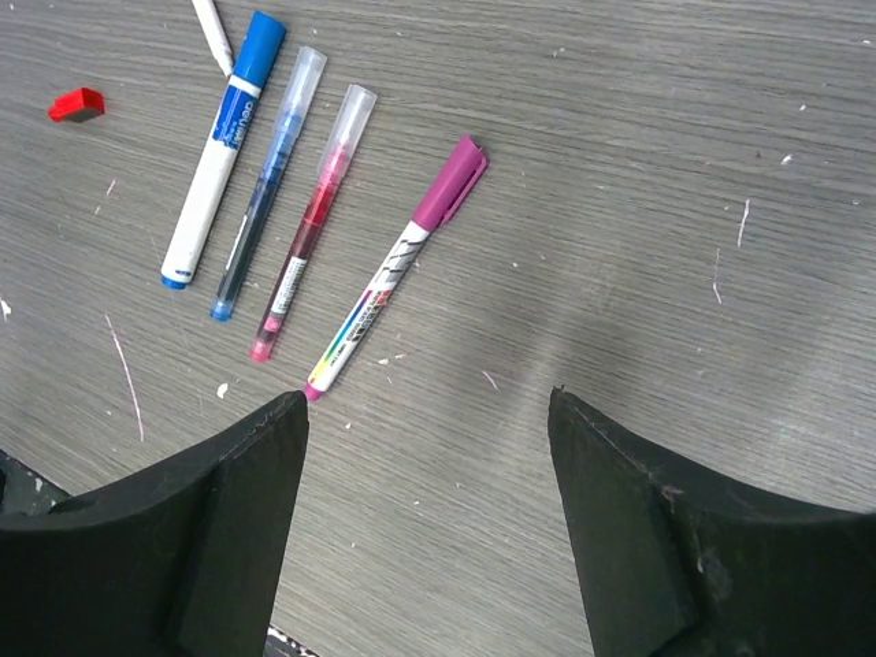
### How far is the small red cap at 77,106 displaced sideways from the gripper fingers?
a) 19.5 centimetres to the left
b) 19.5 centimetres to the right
a)

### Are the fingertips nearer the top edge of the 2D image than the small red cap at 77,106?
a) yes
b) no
b)

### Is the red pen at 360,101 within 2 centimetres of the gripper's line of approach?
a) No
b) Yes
a)

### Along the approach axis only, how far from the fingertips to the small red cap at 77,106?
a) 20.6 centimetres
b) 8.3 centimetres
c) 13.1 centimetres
a)

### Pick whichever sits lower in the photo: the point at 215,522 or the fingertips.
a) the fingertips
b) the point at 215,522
b)

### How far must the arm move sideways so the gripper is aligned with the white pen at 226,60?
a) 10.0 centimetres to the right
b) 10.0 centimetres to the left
b)

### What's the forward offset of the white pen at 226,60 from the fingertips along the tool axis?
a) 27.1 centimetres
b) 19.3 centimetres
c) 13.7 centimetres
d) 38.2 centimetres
b)

